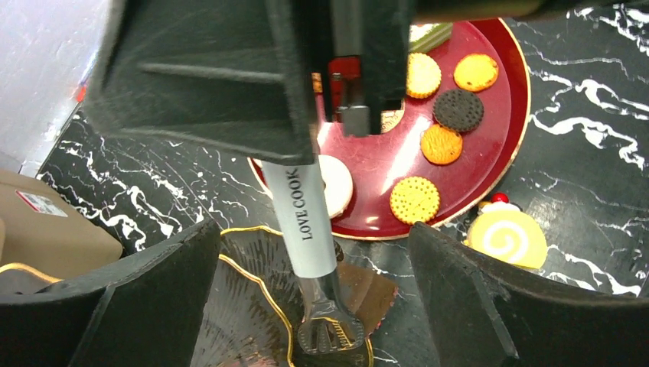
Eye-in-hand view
Operator: Pulling the yellow roll cake toward the side edge of the photo it's closest to: right or left?
Robot: Right.
Operator: In which direction, leftward or rightward from the camera, would a sideways sweep of the white sweet bring it into contact with the yellow roll cake?
Robot: Rightward.
